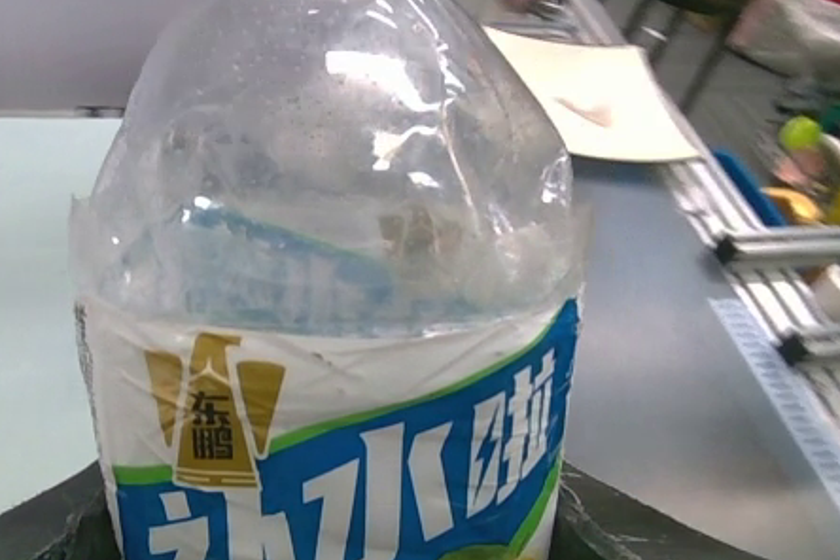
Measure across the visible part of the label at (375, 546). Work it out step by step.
True size: about 5.4 cm
Edge pixels: (122, 548), (546, 546)
Size in pixels = sqrt((546 - 122)^2 + (548 - 546)^2) = 424 px
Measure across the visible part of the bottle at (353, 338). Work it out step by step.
True size: about 6.0 cm
Edge pixels: (80, 338), (576, 338)
Size in pixels = 576 - 80 = 496 px
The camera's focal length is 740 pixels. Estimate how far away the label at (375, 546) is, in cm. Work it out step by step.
Depth = focal length * true size / size in pixels = 740 * 5.4 / 424 = 9.4 cm
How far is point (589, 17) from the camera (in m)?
1.00
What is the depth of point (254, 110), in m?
0.08
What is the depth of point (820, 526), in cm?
57.4
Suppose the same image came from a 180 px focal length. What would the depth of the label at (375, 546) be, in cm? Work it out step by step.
Depth = focal length * true size / size in pixels = 180 * 5.4 / 424 = 2.3 cm
